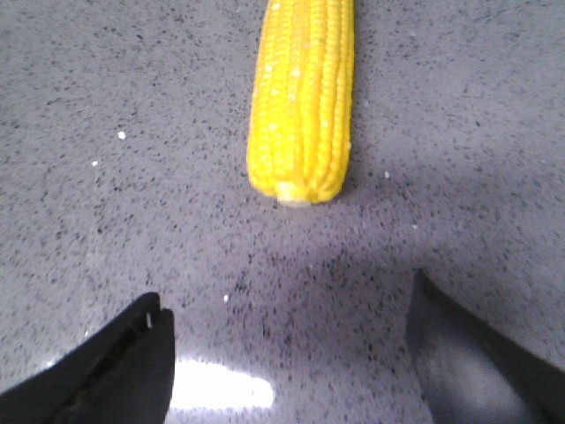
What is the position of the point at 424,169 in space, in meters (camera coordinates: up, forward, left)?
(0.018, 0.244, -0.081)

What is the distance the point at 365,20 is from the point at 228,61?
8.7 centimetres

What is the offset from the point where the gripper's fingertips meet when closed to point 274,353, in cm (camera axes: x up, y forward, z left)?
(-4.6, 10.8, 0.6)

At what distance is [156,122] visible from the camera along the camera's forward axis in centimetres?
25.4

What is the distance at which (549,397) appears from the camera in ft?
0.215

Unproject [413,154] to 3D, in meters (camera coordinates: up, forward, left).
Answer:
(0.027, 0.246, -0.076)

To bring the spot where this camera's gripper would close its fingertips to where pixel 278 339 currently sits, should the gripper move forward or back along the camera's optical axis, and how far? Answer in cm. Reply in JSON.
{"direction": "forward", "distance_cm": 10.9}

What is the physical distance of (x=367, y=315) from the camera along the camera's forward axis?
0.746 feet

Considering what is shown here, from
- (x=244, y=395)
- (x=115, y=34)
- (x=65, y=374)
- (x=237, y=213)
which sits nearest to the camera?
(x=65, y=374)

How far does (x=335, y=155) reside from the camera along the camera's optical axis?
0.674 feet

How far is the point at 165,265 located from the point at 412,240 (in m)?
0.134

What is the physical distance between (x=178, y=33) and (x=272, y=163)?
0.396ft

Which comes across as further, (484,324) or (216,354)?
(216,354)

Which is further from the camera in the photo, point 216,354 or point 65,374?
point 216,354

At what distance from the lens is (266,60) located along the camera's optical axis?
218mm

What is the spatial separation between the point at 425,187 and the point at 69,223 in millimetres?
198

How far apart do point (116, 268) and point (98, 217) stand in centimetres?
3.0

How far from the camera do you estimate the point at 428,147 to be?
246 mm

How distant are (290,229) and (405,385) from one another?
0.098 meters

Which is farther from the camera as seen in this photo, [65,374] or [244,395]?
[244,395]

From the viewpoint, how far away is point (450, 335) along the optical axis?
90 mm

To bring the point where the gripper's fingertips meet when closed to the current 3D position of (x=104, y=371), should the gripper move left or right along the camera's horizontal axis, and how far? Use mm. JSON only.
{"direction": "left", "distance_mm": 34}

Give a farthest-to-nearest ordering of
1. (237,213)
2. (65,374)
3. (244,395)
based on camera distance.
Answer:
(237,213) → (244,395) → (65,374)

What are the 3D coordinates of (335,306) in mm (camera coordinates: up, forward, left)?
(-55, 229, -29)

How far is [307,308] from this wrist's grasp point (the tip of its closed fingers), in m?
0.116

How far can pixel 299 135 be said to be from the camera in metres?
0.200

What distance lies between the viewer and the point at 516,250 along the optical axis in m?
0.233
